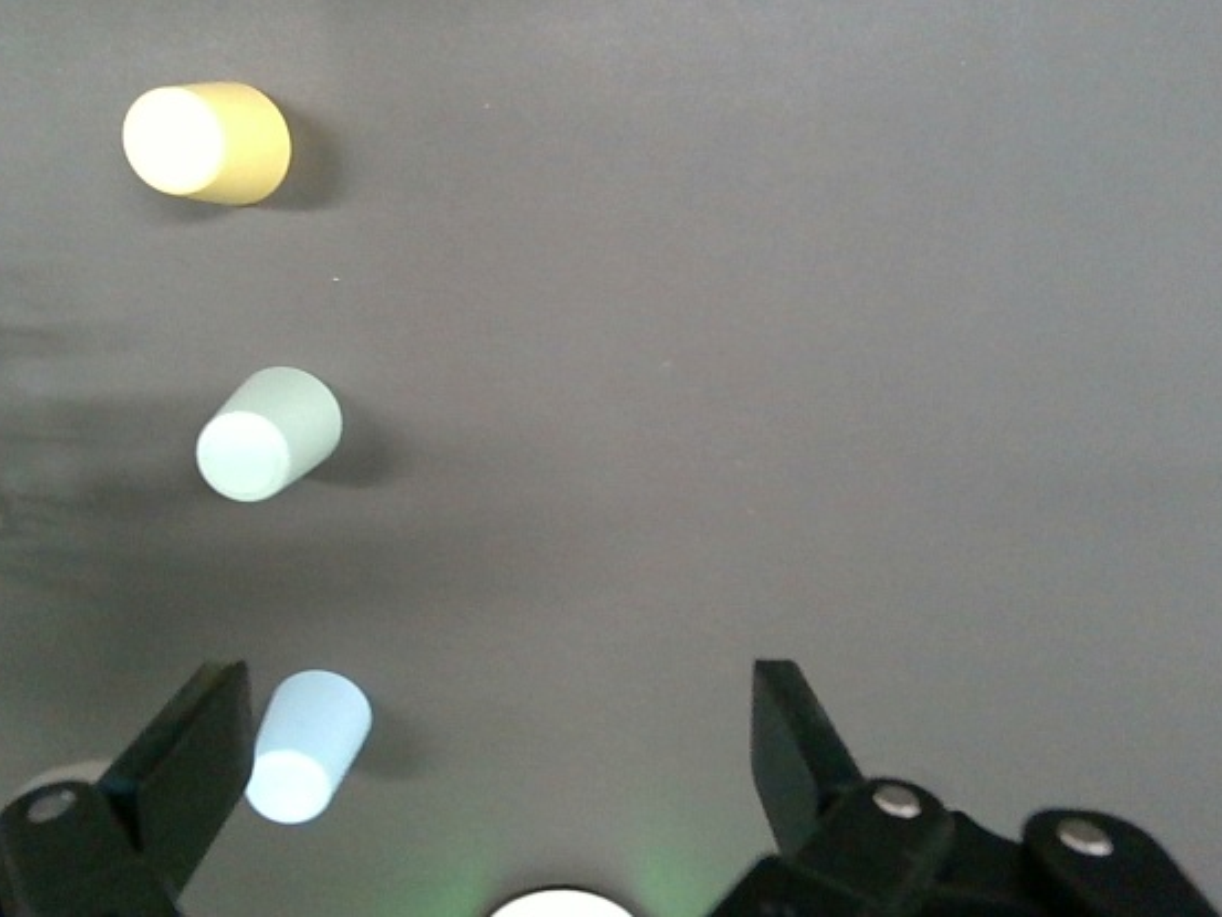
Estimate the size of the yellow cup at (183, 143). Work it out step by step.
Real span: about 10.1 cm
Edges: (124, 143), (290, 143)
Span in the image = 290 - 124 = 166 px
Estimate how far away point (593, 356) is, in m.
0.57
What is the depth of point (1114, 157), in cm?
53.6
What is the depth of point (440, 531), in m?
0.61
